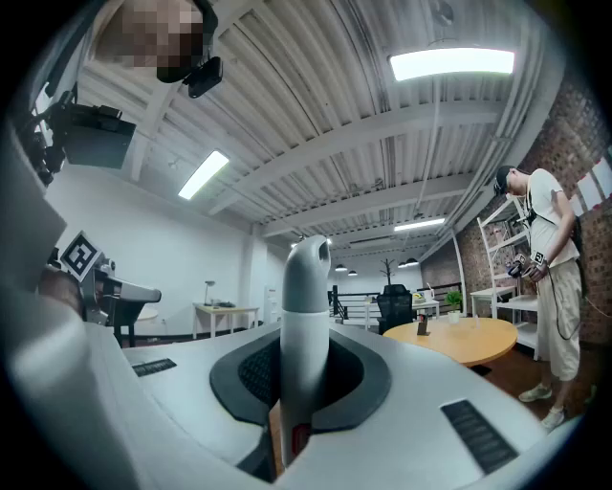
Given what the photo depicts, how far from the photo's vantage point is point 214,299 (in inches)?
137.77

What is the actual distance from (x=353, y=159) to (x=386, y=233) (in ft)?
12.458

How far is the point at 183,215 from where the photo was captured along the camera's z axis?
2.962m

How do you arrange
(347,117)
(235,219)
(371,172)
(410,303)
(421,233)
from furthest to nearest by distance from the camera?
(421,233) > (235,219) > (371,172) > (410,303) > (347,117)

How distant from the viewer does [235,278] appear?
13.916ft

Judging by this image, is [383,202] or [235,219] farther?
[235,219]

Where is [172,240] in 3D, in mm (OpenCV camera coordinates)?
(-3106, -112, 2708)

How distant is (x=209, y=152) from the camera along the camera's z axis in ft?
6.894

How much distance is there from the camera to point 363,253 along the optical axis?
6.486 meters

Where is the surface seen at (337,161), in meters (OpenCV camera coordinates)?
(0.628, -1.589, 2.452)

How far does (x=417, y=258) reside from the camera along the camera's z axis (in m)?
5.789

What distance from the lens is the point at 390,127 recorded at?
141.2 cm

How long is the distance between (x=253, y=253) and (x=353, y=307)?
15.692 ft

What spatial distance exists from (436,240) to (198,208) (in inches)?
355.34

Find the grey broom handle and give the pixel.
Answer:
(307, 286)

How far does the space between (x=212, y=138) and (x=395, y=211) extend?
514.2 cm

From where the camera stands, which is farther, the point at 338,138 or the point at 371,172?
the point at 371,172

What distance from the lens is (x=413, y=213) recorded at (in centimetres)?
421.4
